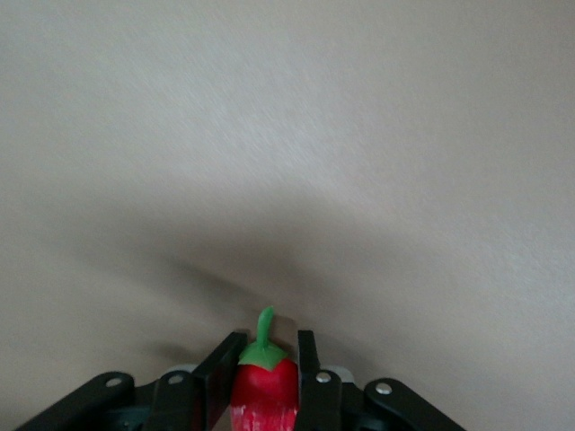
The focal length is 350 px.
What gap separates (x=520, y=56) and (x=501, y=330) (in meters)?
0.130

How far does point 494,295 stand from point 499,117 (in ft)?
0.278

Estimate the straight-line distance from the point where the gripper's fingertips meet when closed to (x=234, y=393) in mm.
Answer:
31

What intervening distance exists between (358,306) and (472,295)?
56 mm

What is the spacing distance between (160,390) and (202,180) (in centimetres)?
8.4

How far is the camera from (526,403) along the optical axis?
175 millimetres

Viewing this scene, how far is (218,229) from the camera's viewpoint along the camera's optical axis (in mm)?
155

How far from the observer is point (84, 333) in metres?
0.155

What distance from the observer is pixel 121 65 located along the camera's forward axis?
0.476ft

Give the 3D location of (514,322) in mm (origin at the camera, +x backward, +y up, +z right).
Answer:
(-170, -51, 110)

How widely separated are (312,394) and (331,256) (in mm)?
67

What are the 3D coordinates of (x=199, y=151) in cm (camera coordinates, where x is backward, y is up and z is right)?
(-15.1, 3.0, -4.0)

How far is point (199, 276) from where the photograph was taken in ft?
0.514

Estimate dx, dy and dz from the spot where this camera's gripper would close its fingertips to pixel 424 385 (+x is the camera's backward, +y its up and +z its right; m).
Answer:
(-0.006, -0.020, 0.076)

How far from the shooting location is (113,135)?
5.82 inches

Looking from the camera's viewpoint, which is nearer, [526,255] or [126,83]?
[126,83]

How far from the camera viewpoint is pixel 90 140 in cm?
14.7

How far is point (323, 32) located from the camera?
0.150m

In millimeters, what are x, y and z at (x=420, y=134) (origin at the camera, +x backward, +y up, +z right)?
(-157, 39, 59)

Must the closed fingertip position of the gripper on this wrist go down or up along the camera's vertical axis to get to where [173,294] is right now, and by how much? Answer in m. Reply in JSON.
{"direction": "up", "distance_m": 0.029}

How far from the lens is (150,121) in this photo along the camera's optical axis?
148 millimetres

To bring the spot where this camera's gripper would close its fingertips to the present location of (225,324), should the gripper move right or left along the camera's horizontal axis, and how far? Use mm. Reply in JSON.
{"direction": "left", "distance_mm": 20}

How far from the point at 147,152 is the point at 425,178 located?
0.124m
